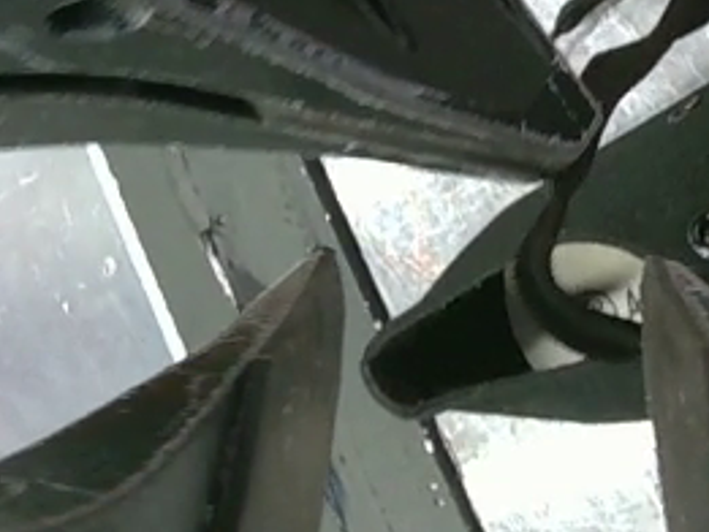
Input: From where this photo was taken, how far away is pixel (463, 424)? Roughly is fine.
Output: Approximately 36 cm.
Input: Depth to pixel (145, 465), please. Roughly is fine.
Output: Maybe 8 cm.
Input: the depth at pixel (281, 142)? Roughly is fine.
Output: Somewhere near 14 cm.
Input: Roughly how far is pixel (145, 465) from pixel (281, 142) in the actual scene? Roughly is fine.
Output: Somewhere around 6 cm.
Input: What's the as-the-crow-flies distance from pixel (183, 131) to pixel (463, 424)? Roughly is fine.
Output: Straight line: 24 cm.
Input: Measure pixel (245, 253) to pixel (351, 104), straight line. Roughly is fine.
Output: The distance is about 28 cm.
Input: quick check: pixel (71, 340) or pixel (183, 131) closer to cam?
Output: Pixel (183, 131).
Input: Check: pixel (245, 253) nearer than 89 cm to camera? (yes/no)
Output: yes
